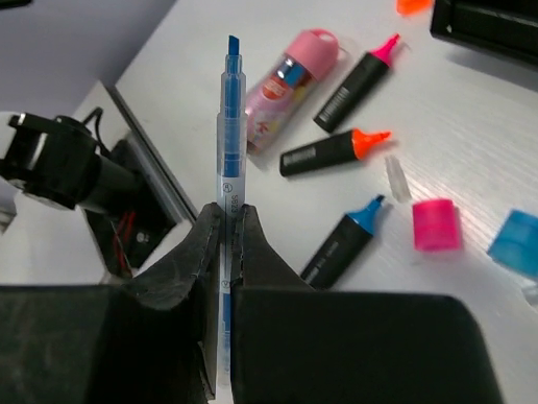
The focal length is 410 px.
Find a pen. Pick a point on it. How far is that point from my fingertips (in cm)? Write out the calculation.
Where the fingertips would meet: pixel (230, 216), depth ≈ 14.9 cm
Pen: pixel (352, 234), depth ≈ 28.8 cm
Ahead = object depth - fingertip depth = 28.8 - 14.9 = 13.9 cm
Right of the fingertips ≈ 8.0 cm
Down from the fingertips ≈ 3.0 cm
Distance = √(ahead² + right² + down²) = √(13.9² + 8.0² + 3.0²) = 16.3 cm
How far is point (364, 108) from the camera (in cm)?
34.3
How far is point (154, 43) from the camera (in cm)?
64.5
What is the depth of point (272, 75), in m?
0.372
